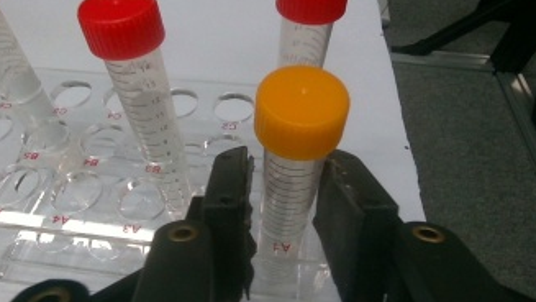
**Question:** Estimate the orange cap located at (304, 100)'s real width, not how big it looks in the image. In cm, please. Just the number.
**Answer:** 1.6

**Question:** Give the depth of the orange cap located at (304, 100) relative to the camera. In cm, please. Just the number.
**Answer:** 6.4

